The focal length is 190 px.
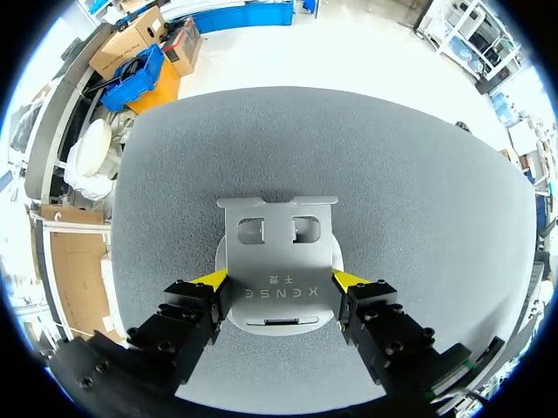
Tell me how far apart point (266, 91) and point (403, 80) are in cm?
161.2

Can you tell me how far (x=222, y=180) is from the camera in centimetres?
13.4

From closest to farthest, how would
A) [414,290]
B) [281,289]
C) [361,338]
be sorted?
[361,338]
[281,289]
[414,290]

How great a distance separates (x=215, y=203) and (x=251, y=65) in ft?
4.454

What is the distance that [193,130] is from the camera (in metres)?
0.140

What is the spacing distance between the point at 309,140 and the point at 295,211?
0.068m

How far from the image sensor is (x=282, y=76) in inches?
40.08

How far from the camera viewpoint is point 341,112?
0.141 metres

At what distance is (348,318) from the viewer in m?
0.073

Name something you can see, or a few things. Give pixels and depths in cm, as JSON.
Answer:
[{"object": "metal phone stand", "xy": [277, 239], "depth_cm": 9.8}]

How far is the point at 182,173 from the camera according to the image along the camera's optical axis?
0.135 meters

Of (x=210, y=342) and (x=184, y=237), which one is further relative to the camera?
(x=184, y=237)

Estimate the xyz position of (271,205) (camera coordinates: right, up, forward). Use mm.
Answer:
(-5, -1, 99)

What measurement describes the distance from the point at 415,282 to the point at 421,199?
0.076 meters

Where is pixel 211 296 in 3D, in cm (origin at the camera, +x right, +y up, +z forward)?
(-3.2, -4.2, 7.3)

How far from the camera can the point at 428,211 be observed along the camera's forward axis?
130 mm

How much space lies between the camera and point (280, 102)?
142 millimetres

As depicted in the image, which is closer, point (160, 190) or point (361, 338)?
point (361, 338)
